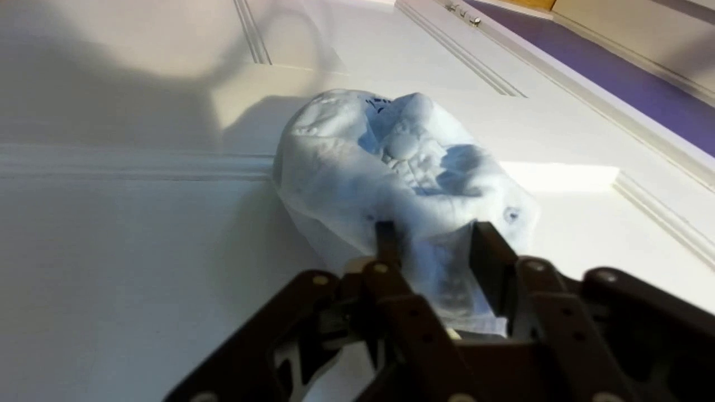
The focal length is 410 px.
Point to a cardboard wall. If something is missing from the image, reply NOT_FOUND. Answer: NOT_FOUND
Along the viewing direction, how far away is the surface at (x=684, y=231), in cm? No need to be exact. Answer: 40 centimeters
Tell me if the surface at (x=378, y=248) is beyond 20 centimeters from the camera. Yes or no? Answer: No
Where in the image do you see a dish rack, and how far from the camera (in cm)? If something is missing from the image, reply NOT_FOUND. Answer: NOT_FOUND
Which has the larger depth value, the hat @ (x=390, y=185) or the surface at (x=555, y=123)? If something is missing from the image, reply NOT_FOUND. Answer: The surface at (x=555, y=123)
